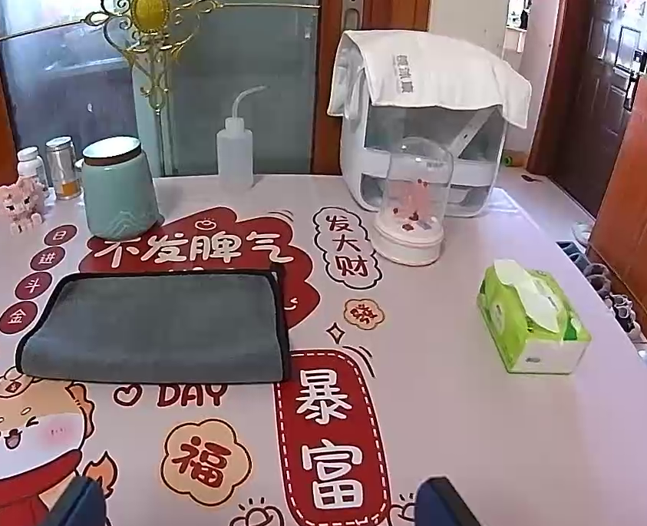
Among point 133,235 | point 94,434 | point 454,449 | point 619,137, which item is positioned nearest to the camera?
point 94,434

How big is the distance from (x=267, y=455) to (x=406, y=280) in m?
0.332

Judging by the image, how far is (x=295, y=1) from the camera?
0.756 m

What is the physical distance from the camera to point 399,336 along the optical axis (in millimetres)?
545

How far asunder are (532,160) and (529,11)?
3.757 feet

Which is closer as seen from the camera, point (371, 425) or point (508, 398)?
point (371, 425)

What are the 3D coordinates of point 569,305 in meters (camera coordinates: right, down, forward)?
(0.307, 0.038, 0.525)

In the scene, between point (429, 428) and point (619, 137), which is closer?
point (429, 428)

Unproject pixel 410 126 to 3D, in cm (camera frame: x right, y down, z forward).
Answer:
(14.3, -22.4, 73.5)

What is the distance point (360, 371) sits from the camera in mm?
492

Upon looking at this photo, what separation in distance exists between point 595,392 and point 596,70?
3.048 meters

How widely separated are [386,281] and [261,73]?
471 millimetres

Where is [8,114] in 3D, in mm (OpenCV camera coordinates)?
(-598, -329, 748)

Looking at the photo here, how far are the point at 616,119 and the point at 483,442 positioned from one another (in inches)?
116.92

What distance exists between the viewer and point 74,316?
50.3 centimetres

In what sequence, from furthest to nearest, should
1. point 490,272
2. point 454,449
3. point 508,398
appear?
point 490,272
point 508,398
point 454,449

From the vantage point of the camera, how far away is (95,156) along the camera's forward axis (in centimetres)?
60.6

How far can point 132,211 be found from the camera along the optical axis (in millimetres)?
647

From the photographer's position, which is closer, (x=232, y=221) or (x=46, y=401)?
(x=46, y=401)

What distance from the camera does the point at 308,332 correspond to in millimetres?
535

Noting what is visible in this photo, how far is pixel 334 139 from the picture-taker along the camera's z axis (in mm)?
900

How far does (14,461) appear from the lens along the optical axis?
1.125 feet

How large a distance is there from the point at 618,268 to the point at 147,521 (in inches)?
93.46
